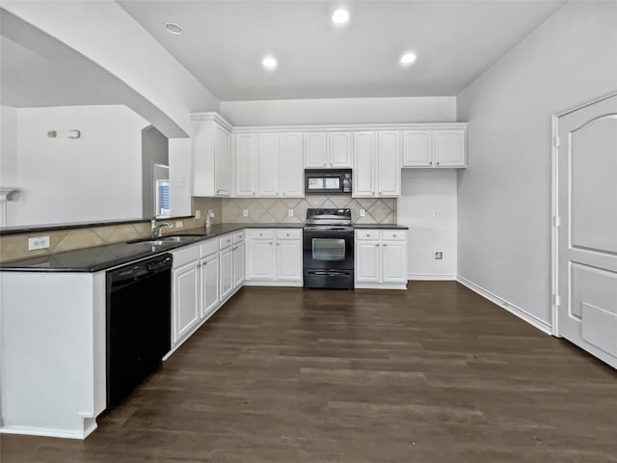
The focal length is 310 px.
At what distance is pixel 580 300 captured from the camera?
257 cm

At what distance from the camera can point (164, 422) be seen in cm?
172

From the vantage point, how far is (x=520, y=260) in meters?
3.36

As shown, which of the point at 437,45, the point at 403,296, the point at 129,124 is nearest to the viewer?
the point at 437,45

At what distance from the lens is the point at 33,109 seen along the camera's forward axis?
17.6ft

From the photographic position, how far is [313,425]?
1685mm

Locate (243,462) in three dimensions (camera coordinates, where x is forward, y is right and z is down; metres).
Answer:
(1.44, -0.31, 1.09)

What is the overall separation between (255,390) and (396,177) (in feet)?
12.1

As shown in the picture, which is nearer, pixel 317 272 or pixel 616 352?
pixel 616 352

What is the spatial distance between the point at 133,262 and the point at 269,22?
8.22 feet

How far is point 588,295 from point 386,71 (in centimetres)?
326

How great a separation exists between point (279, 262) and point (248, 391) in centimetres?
269

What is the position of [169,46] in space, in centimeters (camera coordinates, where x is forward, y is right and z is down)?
(341, -155, -205)

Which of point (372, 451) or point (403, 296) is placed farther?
point (403, 296)

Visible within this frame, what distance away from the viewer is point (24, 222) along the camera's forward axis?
5.30 m

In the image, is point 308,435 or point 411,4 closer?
point 308,435

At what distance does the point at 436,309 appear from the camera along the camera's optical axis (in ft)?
12.0

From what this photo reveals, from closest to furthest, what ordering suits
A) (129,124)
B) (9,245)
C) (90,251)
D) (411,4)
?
(9,245), (90,251), (411,4), (129,124)

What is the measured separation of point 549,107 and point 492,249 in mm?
1737

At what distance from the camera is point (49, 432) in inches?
64.4

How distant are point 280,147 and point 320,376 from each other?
3.60 m

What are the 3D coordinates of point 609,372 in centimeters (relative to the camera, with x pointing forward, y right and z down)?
(221, 218, 102)

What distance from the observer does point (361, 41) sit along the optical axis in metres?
3.26
